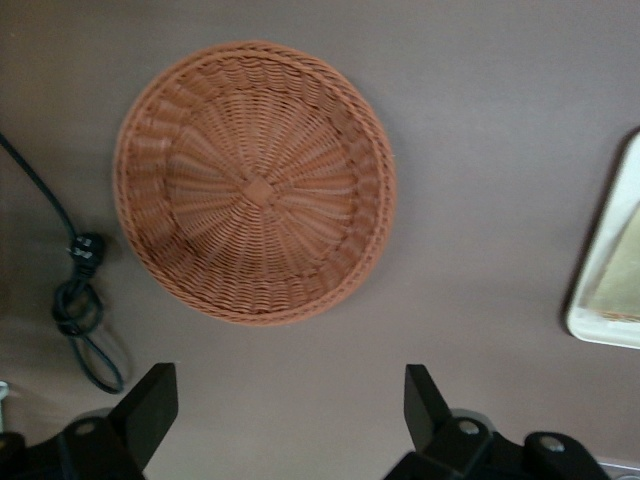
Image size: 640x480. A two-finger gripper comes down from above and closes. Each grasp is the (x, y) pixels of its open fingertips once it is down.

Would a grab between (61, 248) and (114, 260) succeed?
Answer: Yes

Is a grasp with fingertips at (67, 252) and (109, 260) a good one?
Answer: Yes

